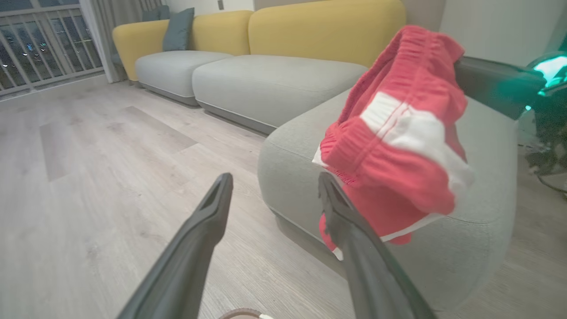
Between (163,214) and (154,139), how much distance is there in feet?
2.47

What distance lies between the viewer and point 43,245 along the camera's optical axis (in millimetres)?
765

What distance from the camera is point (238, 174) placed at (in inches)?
41.46

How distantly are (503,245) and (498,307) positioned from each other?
0.34 meters

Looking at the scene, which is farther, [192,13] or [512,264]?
[192,13]

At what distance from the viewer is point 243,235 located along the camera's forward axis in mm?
761

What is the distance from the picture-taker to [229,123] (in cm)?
155.3

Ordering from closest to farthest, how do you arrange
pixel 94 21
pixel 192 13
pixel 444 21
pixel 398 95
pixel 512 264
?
pixel 398 95 < pixel 512 264 < pixel 444 21 < pixel 192 13 < pixel 94 21

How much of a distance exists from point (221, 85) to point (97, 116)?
4.458 ft

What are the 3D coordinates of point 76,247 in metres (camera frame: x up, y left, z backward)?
(-0.349, 0.750, -0.754)

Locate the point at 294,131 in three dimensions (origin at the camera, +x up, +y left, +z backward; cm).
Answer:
(6.1, -3.7, -62.1)

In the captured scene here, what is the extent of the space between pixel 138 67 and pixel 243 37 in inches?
50.07

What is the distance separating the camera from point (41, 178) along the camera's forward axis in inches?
45.01

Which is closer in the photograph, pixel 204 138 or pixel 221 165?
pixel 221 165

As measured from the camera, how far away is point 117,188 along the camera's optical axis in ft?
3.38

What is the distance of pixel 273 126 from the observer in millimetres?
1197

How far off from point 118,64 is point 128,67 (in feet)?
2.52

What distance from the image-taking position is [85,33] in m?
2.94

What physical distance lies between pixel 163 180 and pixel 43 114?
2231 millimetres

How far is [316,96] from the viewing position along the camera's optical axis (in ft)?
3.20

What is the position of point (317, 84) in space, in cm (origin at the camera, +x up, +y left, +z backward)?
(31.7, -16.8, -100.6)

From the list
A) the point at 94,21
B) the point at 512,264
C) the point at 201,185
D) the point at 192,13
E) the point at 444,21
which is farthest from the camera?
the point at 94,21

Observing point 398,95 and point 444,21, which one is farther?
point 444,21
